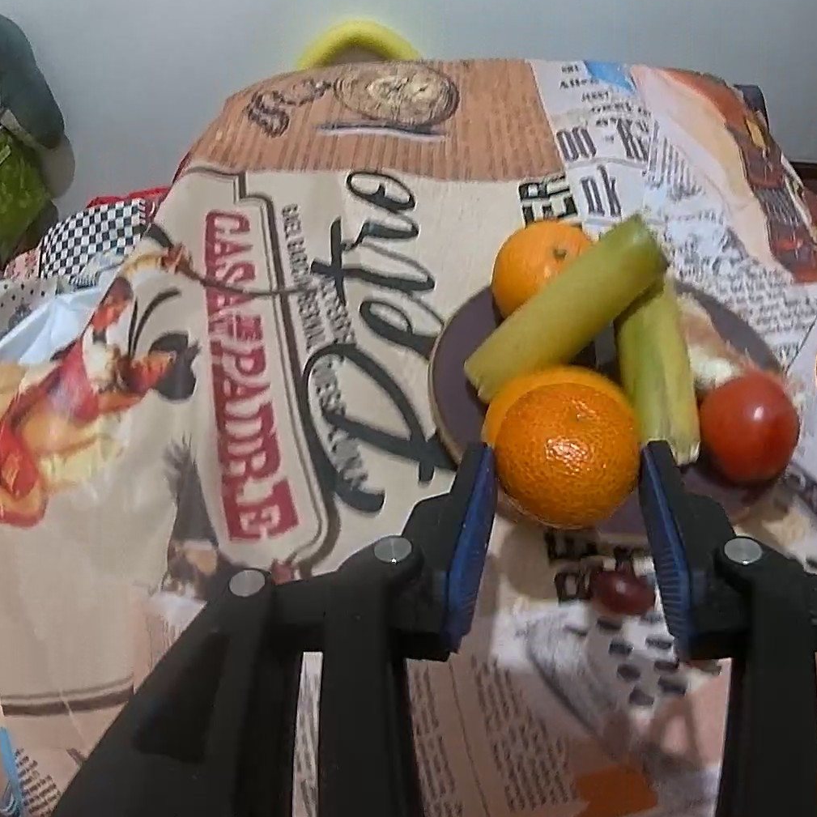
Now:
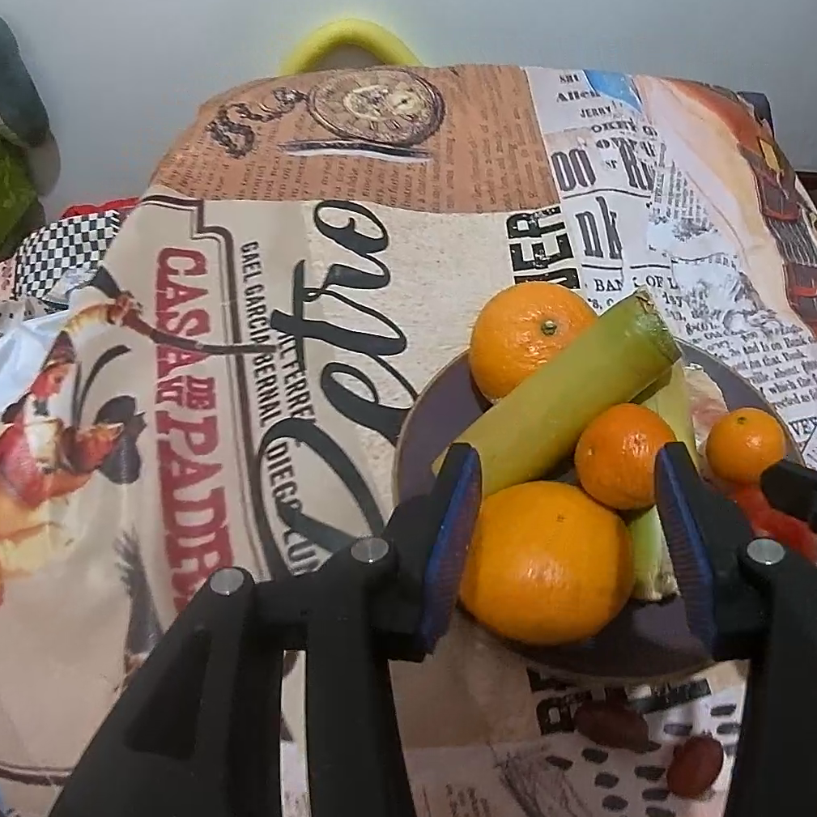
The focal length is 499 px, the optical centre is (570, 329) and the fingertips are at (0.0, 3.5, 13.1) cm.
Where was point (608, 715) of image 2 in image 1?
[620, 583]
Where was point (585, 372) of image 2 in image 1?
[592, 276]
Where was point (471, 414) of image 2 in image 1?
[494, 327]
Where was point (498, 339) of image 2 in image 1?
[516, 265]
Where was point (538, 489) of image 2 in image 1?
[555, 370]
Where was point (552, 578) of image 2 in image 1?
[568, 466]
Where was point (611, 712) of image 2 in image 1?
[623, 580]
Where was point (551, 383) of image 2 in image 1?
[564, 286]
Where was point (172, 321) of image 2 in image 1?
[220, 270]
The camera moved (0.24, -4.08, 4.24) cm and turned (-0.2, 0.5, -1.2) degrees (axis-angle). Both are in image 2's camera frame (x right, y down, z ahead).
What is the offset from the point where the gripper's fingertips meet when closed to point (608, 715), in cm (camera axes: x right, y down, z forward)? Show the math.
Match in image 1: (620, 583)
Lens distortion: too large to triangulate
Depth ≈ 14.3 cm
Right of the camera ≈ 1.4 cm
Down from the camera ≈ 14.2 cm
From the fingertips = (right, down, depth) − fingertips = (1.4, 14.2, 14.3) − (0.0, 3.5, 13.1) = (1.4, 10.7, 1.2) cm
Is that point where the fingertips would close? no
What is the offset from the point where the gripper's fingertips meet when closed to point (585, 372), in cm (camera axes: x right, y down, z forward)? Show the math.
Match in image 1: (592, 276)
Lens distortion: small
Without the rotation = (592, 276) rotated by (0.2, -0.5, 1.2) degrees = (589, 275)
Shift in y = 275 − 372 = -97 px
Pixels from centre = 275 − 329 = -54 px
Depth = (focal length × move down − pixels from centre × move ahead) / shift = (499 × (-4.08) − (-54) × 4.24) / (-97) = (-2035.92 − (-228.96)) / (-97) = -1806.96 / (-97) = 18.6 cm
Right of the camera = (x − centre x) × depth / focal length = (585 − 570) × 18.6 / 499 = 0.6 cm
Down from the camera = (y − centre y) × depth / focal length = (372 − 329) × 18.6 / 499 = 1.6 cm
From the fingertips = (right, down, depth) − fingertips = (0.6, 1.6, 18.6) − (0.0, 3.5, 13.1) = (0.6, -1.9, 5.5) cm
Is that point where the fingertips would close? no
